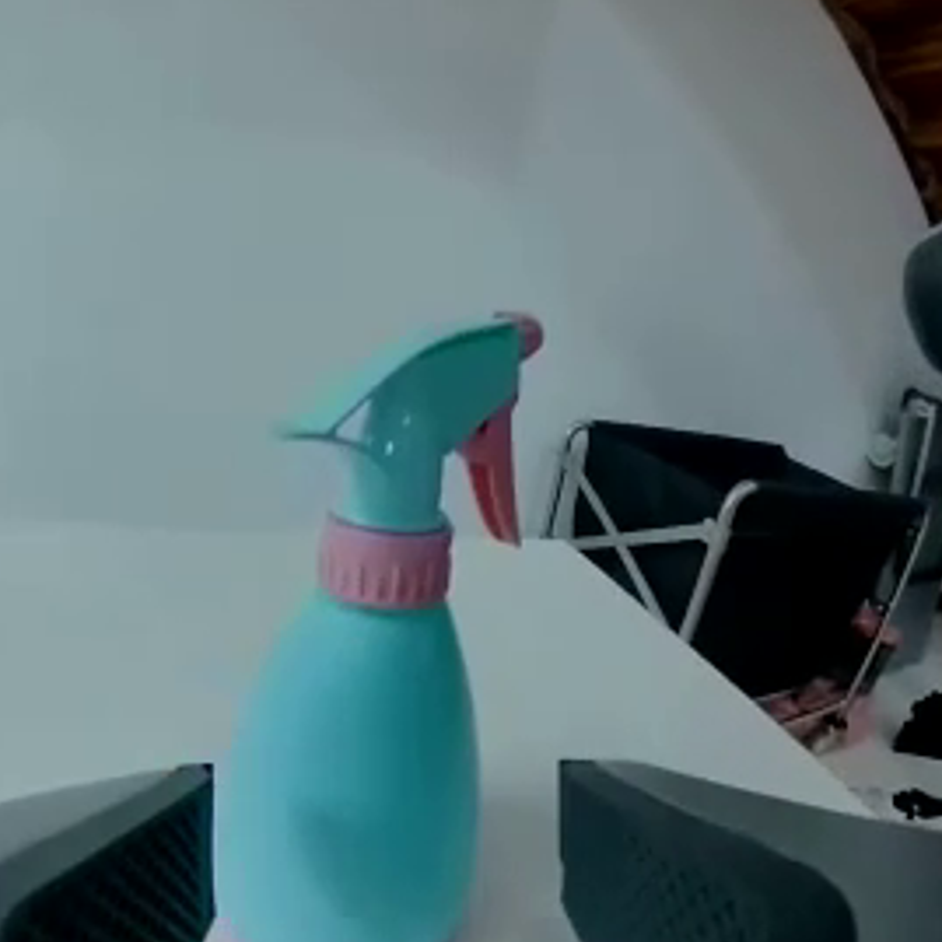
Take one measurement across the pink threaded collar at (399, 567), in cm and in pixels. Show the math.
True span ~ 2.8 cm
Opposite edges: (321, 560), (450, 572)
Apparent span = sqrt((450 - 321)**2 + (572 - 560)**2) = 130 px
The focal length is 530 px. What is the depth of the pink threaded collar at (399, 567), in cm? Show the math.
Depth = focal length * true span / apparent span = 530 * 2.8 / 130 = 11.4 cm
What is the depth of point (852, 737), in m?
1.221
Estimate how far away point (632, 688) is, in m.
0.314
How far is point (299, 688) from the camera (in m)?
0.112
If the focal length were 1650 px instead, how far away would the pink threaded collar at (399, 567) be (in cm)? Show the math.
Depth = focal length * true span / apparent span = 1650 * 2.8 / 130 = 35.5 cm
